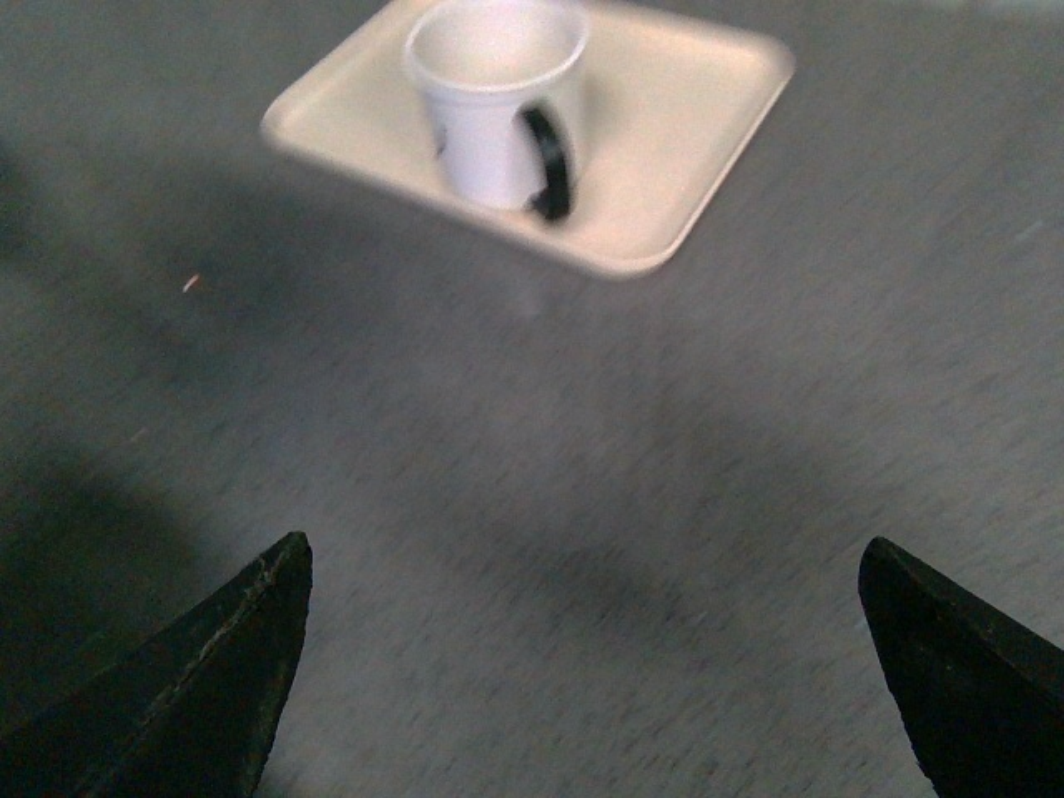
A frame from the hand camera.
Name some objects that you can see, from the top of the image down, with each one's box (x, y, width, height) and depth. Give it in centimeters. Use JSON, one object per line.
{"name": "beige tray", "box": [263, 0, 530, 278], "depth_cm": 42.1}
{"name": "white mug", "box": [404, 0, 186, 221], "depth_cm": 31.2}

